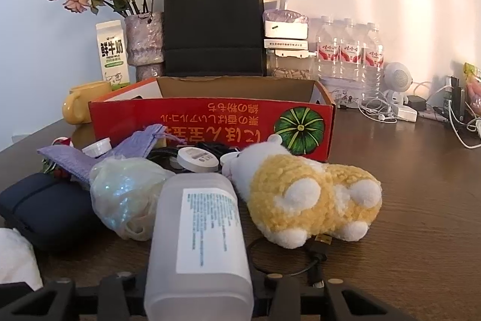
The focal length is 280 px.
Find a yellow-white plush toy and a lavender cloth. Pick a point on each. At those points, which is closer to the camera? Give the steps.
Yellow-white plush toy: at (295, 198), depth ≈ 16.7 cm
Lavender cloth: at (74, 161), depth ≈ 24.0 cm
Comparison: 16.7 < 24.0
Answer: yellow-white plush toy
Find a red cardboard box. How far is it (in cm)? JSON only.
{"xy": [235, 111], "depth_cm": 31.3}
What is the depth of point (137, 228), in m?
0.194
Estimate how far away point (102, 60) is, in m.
0.656
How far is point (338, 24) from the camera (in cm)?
56.1
